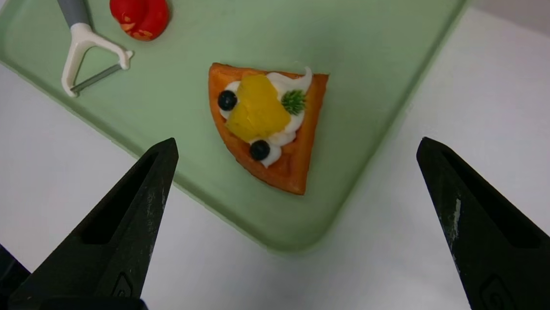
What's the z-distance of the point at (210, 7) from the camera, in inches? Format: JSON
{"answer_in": 11}

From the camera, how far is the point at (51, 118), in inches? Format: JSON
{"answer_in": 12}

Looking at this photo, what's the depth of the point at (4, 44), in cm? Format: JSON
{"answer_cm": 31}

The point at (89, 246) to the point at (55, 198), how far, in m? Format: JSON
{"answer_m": 0.26}

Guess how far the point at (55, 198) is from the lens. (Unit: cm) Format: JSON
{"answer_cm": 28}

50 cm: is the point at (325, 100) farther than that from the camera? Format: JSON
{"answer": false}

